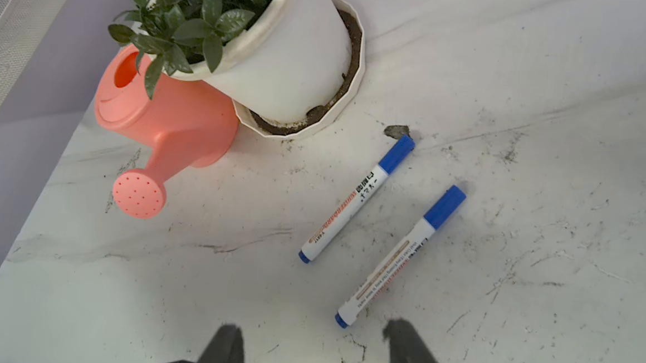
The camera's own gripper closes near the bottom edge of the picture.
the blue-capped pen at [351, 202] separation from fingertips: 9 in
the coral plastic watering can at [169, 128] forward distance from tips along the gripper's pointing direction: 10 in
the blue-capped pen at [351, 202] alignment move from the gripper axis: Right 1 in; down 4 in
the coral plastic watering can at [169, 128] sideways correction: Left 5 in
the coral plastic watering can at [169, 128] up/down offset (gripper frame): Down 3 in
